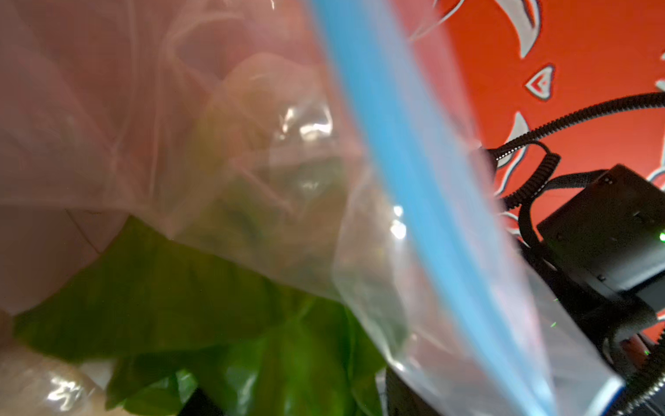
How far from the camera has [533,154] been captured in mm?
475

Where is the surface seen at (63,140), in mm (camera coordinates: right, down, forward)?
(-90, -21, 92)

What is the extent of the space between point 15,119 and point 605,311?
0.996ft

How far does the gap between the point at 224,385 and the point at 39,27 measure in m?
0.114

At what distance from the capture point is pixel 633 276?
0.605 feet

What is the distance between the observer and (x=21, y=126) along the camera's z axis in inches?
3.23

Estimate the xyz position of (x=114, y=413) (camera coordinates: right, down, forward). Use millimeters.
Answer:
(-85, 75, 112)

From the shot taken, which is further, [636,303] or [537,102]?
[537,102]

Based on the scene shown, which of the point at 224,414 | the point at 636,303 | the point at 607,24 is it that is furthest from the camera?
the point at 607,24

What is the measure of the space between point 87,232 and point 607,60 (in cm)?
58.6

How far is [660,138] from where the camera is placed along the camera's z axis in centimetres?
42.3

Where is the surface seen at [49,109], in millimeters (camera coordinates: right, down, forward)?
(-91, -30, 88)

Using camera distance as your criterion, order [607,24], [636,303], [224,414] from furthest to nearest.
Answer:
1. [607,24]
2. [636,303]
3. [224,414]

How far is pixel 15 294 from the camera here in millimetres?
84

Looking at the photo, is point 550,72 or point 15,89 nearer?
point 15,89

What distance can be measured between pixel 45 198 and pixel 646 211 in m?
0.288

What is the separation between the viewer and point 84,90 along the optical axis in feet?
0.318

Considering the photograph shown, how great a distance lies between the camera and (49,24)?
0.285ft

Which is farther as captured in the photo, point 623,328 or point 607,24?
point 607,24

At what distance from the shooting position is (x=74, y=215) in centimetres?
9.7

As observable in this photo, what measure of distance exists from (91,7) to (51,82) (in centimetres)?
3.1

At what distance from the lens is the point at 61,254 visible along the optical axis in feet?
0.309

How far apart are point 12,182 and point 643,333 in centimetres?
32.9
